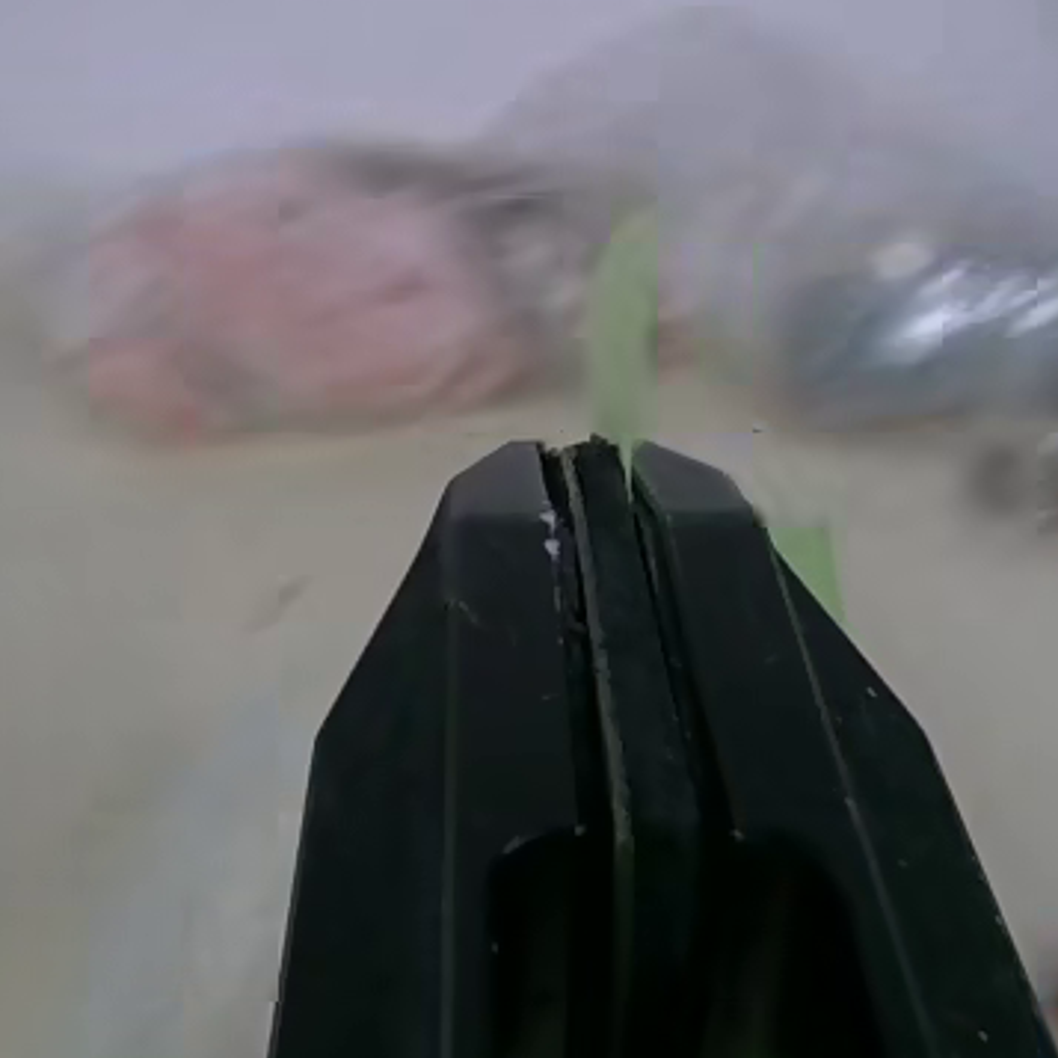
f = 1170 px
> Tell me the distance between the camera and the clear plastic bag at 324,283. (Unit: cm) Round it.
39
